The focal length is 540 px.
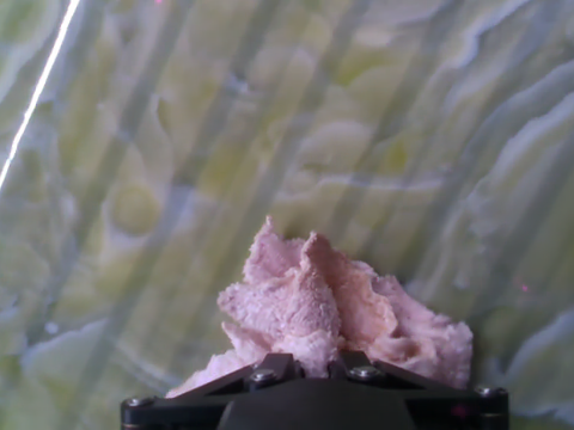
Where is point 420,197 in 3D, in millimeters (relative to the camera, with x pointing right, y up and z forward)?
(64, 8, 257)

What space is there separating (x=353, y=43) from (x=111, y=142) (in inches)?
5.24

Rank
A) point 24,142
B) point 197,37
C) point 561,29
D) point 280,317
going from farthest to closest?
point 24,142 → point 197,37 → point 561,29 → point 280,317

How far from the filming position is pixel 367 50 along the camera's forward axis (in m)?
0.257

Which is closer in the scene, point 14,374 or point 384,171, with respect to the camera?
point 384,171

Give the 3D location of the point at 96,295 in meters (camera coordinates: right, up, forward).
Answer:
(-0.100, -0.043, 0.295)

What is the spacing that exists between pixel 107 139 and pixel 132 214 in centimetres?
4.1

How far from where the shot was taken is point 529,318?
25.0 cm

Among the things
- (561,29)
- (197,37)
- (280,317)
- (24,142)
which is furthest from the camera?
(24,142)

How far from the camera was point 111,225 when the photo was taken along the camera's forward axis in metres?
0.290

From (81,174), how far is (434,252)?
0.185m

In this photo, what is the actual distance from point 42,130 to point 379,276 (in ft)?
0.625

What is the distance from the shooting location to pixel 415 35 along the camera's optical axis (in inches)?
9.90

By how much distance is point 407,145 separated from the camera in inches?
10.08

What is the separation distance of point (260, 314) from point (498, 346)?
125mm

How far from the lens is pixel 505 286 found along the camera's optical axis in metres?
0.251

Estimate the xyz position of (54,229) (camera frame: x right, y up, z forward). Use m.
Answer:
(-0.122, -0.008, 0.296)

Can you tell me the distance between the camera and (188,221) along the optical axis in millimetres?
282

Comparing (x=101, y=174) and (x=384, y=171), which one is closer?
(x=384, y=171)

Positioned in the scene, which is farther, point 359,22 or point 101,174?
point 101,174

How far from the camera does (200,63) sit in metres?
0.274

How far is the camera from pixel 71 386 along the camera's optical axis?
30.2 centimetres
